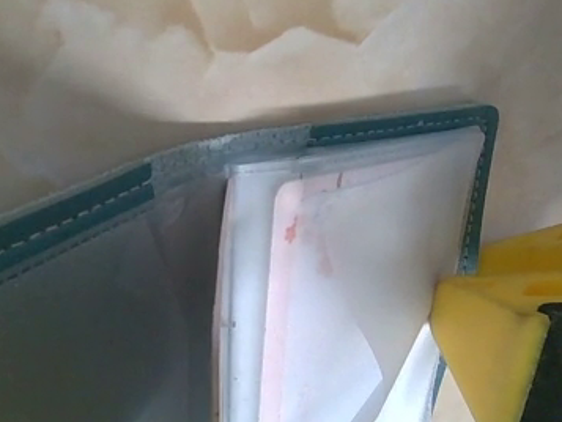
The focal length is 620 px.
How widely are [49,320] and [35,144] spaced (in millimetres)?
28

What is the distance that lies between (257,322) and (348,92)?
5.1cm

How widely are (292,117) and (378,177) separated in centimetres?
2.3

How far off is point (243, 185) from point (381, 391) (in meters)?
0.072

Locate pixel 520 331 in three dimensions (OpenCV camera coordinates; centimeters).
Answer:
(4.6, 2.3, 12.3)

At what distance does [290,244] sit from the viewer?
0.393ft

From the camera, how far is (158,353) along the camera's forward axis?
0.372 ft

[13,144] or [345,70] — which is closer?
[13,144]

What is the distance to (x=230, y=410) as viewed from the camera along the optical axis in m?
0.119

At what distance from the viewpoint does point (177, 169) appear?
0.354 ft

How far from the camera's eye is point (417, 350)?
15.9 centimetres

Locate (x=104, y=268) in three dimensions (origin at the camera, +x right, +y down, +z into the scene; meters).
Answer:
(-0.030, 0.010, 0.101)

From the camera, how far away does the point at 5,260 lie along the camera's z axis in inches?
3.53

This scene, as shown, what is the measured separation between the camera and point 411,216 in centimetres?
14.2

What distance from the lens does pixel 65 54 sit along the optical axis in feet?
0.305

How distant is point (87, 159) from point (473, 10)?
94 millimetres

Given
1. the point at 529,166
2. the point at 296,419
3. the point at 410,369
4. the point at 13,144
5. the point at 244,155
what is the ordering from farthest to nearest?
the point at 529,166 > the point at 410,369 > the point at 296,419 > the point at 244,155 > the point at 13,144

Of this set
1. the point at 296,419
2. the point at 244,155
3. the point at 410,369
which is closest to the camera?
the point at 244,155

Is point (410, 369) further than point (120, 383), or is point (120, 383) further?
point (410, 369)

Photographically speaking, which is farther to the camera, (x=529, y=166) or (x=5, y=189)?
(x=529, y=166)

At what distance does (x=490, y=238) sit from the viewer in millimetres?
183

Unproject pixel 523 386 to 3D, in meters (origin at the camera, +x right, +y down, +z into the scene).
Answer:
(0.048, 0.035, 0.125)

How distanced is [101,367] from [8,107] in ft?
0.153
